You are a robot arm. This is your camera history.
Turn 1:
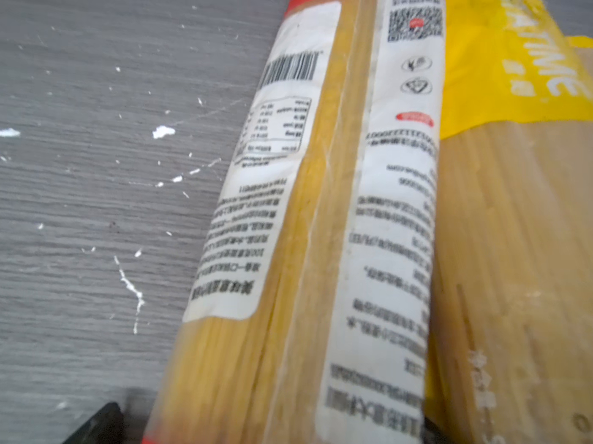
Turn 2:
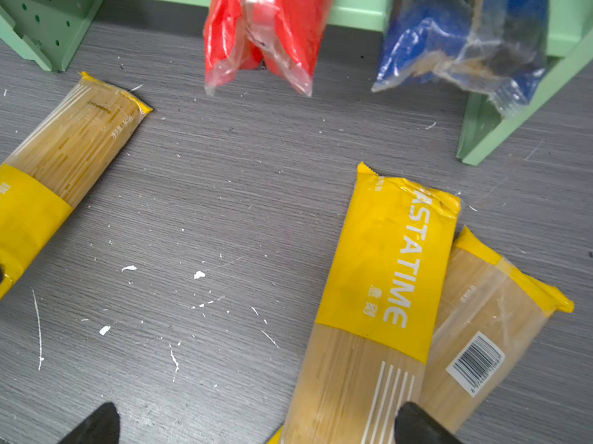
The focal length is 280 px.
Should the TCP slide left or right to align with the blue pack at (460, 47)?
Right.

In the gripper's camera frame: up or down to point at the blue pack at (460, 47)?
Up.

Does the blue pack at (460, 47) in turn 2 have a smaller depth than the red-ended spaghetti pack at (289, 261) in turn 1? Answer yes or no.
No.

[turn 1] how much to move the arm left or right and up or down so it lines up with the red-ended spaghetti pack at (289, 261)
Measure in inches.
Right by 0.3 inches, up by 2.0 inches.

